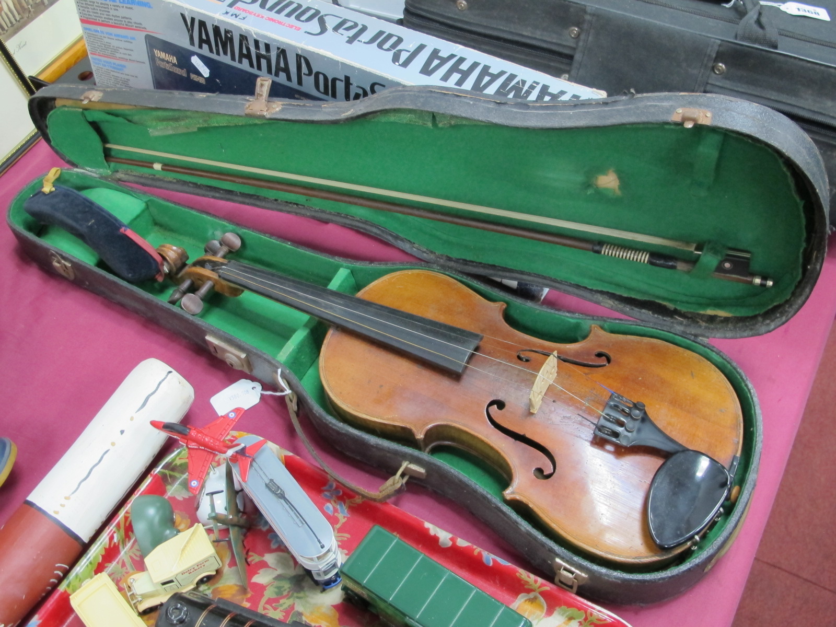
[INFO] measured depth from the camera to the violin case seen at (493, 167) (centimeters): 83.1
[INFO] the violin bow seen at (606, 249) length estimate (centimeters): 59.6
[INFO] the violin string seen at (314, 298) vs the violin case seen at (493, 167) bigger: violin case
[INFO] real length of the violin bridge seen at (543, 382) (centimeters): 5.4
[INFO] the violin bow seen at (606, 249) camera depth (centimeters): 83.7
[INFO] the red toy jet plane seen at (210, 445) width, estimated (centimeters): 8.7
